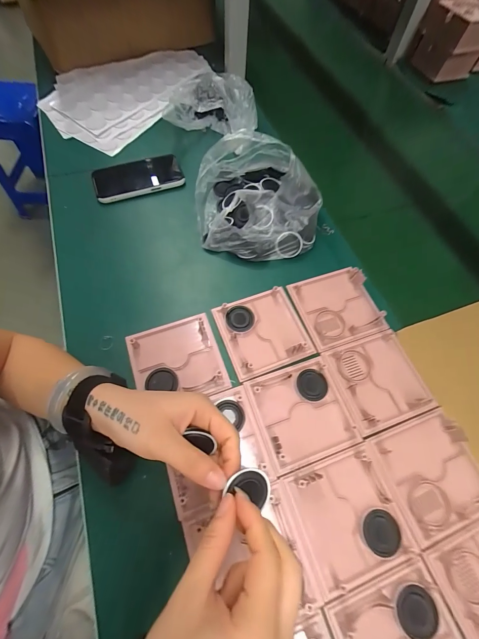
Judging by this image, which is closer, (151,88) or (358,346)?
(358,346)

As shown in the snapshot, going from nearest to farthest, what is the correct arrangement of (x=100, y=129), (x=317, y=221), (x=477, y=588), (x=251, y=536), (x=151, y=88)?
(x=251, y=536)
(x=477, y=588)
(x=317, y=221)
(x=100, y=129)
(x=151, y=88)

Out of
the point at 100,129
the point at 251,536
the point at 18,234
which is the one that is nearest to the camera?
the point at 251,536

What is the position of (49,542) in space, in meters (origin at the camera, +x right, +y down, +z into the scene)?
(-0.225, 0.264, 0.340)

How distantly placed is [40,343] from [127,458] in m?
0.173

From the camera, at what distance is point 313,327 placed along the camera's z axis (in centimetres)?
39.0

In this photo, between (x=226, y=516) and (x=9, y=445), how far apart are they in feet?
0.925

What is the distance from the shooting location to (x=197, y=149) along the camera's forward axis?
0.551 meters

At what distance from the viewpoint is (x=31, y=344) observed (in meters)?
0.335

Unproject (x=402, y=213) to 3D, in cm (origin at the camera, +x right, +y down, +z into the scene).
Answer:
(29.0, -18.9, 51.0)

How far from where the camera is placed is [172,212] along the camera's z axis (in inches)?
18.94

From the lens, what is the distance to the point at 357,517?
29.6 cm

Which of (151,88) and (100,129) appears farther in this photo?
(151,88)

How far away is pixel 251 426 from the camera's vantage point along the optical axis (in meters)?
0.331

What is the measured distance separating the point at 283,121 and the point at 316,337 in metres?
0.946

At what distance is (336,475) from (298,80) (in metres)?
1.047

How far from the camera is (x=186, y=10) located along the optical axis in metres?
0.590

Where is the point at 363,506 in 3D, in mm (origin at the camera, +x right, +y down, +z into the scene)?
(129, 195, 300)

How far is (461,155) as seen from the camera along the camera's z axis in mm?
1198

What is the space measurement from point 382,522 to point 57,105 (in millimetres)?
860

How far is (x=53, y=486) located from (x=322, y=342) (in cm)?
38.0

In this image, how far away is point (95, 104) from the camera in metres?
0.577

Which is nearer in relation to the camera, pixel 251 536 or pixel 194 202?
pixel 251 536
